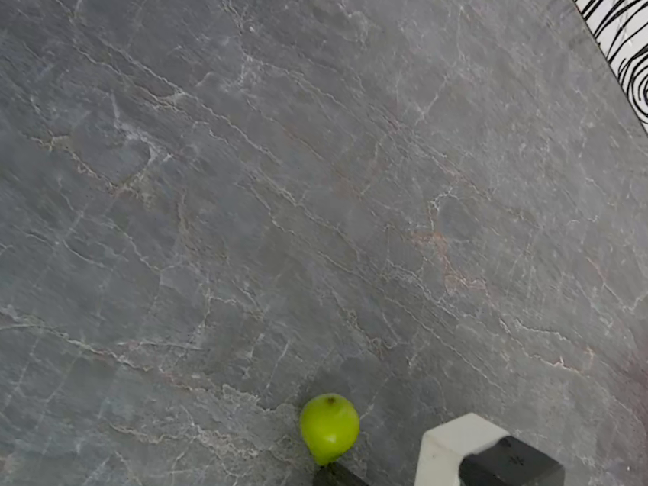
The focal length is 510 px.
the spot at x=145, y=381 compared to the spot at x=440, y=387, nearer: spot at x=145, y=381
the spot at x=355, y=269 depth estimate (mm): 313
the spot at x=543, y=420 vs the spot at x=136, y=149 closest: spot at x=136, y=149
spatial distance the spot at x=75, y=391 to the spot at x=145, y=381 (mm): 27
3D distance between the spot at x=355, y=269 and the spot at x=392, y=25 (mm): 162
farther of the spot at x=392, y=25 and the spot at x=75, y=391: spot at x=392, y=25
